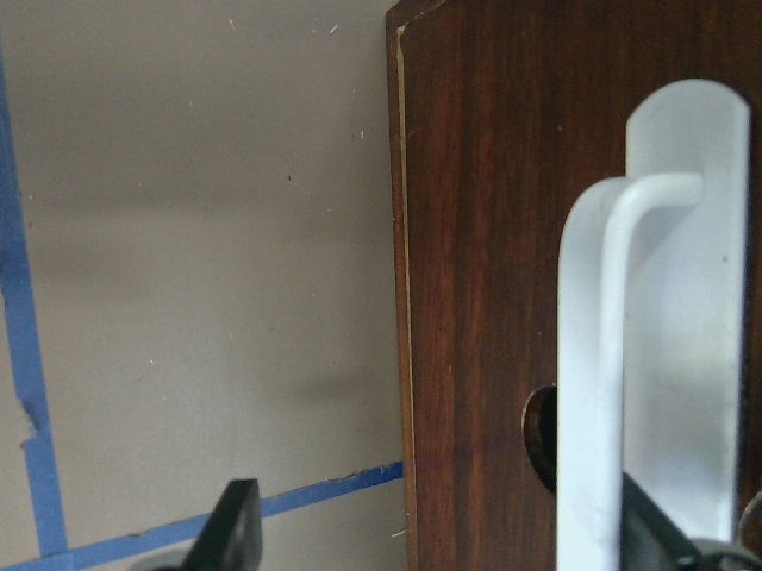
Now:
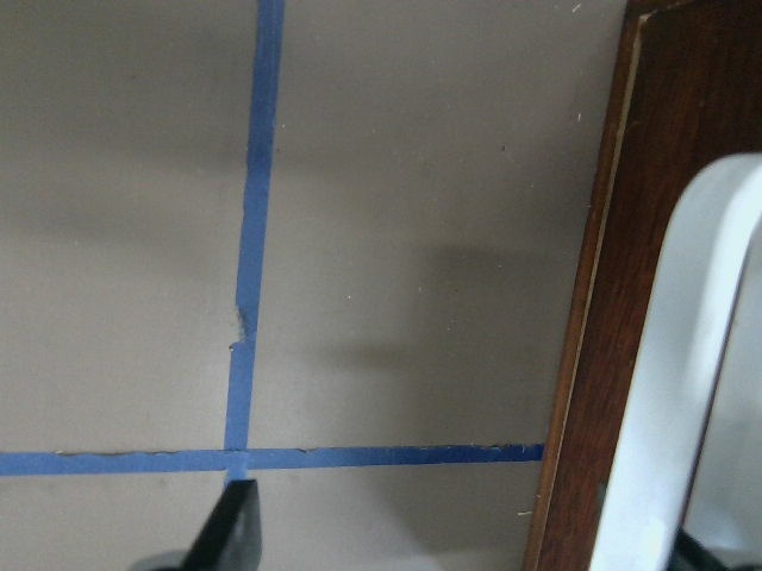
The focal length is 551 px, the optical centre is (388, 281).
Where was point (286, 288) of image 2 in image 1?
[74, 368]
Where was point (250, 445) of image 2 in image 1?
[72, 544]
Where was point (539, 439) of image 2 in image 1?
[397, 456]
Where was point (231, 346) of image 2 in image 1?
[22, 445]
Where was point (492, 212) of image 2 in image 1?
[292, 243]
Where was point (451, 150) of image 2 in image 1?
[233, 189]
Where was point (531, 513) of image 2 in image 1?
[405, 532]
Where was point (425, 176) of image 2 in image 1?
[210, 220]
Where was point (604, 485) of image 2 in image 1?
[452, 494]
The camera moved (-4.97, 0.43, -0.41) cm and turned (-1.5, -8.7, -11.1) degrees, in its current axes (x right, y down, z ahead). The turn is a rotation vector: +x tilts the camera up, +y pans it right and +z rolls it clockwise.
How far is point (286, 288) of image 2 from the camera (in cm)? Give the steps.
Same point in image 1: (74, 368)
Lens distortion: small
Corrected for the turn = (74, 368) rotated by (1.5, 8.7, 11.1) degrees = (168, 298)
Parallax in x = 168 - 286 = -118 px
Pixels from centre = 168 - 388 = -220 px
Depth = (focal length * move right - pixels from centre * move ahead) / parallax = (551 * (-4.97) - (-220) * (-0.41)) / (-118) = (-2738.47 - 90.2) / (-118) = -2828.67 / (-118) = 24.0 cm
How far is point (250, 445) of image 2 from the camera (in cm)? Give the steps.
Same point in image 1: (72, 544)
Lens distortion: small
Corrected for the turn = (72, 544) rotated by (1.5, 8.7, 11.1) degrees = (139, 455)
Parallax in x = 139 - 250 = -111 px
Pixels from centre = 139 - 388 = -249 px
Depth = (focal length * move right - pixels from centre * move ahead) / parallax = (551 * (-4.97) - (-249) * (-0.41)) / (-111) = (-2738.47 - 102.09) / (-111) = -2840.56 / (-111) = 25.6 cm
